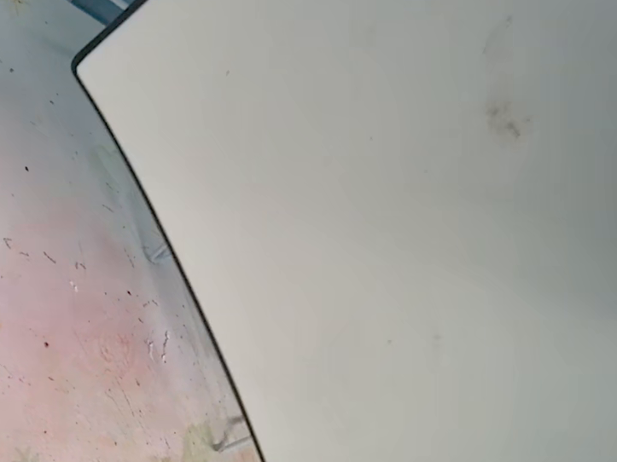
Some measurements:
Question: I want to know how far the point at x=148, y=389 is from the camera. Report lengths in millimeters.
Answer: That's 371 mm.

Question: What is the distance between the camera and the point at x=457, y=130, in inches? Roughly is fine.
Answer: Looks like 7 in.

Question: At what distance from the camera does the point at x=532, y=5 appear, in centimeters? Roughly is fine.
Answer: The camera is 16 cm from the point at x=532, y=5.

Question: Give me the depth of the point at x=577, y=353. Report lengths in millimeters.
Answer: That's 174 mm.

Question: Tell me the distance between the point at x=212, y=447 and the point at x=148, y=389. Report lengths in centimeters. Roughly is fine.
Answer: Roughly 7 cm in a straight line.

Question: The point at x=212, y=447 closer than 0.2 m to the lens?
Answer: no

